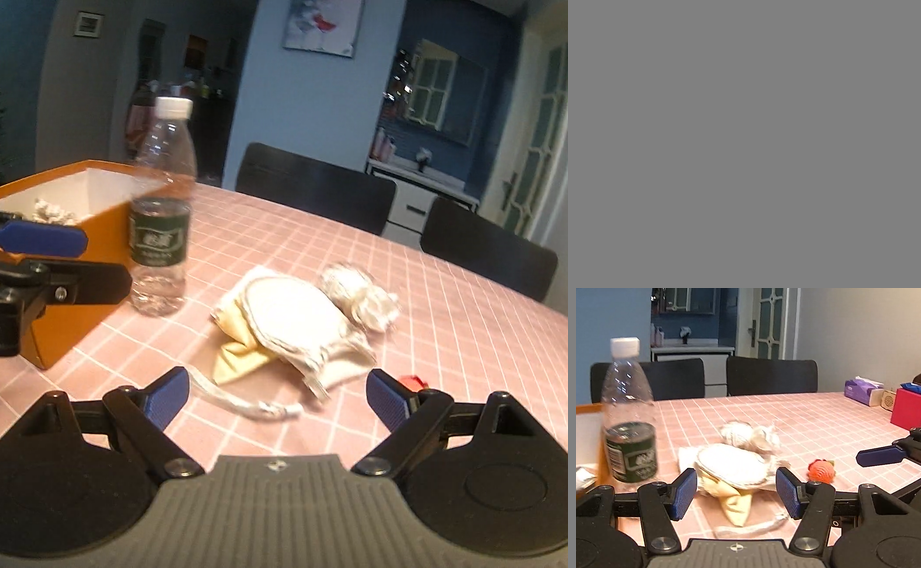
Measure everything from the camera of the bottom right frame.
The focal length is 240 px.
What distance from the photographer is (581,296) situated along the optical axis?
4.441 feet

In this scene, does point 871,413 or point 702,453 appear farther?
point 871,413

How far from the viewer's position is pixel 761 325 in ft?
6.327

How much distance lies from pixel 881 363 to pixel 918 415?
0.358m

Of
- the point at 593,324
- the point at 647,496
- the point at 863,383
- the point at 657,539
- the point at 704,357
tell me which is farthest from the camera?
the point at 704,357

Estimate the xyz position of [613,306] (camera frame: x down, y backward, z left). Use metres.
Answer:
(-0.944, -1.507, 1.054)

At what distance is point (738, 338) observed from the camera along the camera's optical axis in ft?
6.821

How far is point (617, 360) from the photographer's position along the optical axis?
0.216 meters

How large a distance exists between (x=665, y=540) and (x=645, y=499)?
0.027 meters

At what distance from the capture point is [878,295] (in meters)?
0.809

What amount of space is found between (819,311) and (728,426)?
1.027 m

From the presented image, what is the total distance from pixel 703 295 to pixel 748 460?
243.5cm

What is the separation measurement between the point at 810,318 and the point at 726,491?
4.039 feet

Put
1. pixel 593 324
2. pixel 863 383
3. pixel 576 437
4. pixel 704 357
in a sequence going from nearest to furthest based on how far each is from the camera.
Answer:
pixel 576 437 < pixel 863 383 < pixel 593 324 < pixel 704 357

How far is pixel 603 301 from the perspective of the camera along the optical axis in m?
1.456

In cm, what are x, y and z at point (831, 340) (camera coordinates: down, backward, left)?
(-44.1, -113.5, -42.8)

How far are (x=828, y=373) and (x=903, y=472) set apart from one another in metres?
0.862

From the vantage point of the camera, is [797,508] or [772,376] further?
[772,376]

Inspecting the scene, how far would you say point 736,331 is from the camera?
6.843ft

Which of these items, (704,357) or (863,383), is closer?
(863,383)

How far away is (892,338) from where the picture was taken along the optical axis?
808 millimetres

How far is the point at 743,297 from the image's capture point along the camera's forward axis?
76.18 inches

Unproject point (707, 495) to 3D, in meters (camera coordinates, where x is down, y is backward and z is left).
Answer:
(0.100, -0.344, 0.059)
